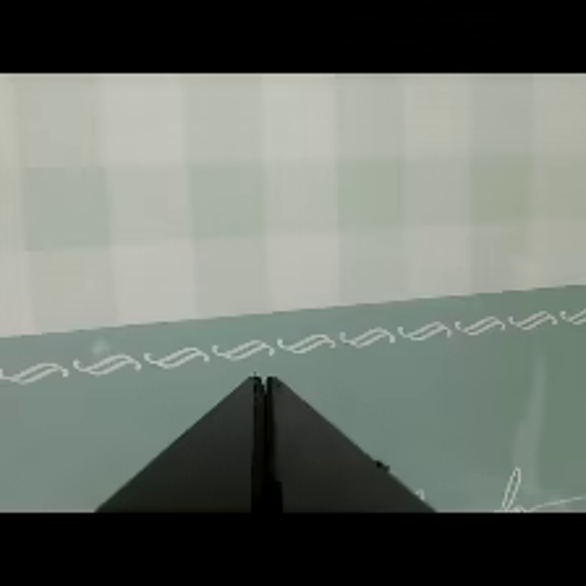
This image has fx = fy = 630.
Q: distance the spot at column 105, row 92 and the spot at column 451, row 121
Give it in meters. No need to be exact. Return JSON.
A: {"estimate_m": 0.18}
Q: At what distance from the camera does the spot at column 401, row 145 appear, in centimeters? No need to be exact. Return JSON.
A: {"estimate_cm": 34}
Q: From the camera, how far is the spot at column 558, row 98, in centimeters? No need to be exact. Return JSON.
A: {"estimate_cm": 36}
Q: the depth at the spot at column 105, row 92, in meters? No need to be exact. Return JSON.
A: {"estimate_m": 0.30}
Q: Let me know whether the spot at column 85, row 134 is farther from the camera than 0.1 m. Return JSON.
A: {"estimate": true}
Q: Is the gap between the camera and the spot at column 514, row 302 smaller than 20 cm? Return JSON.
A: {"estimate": false}
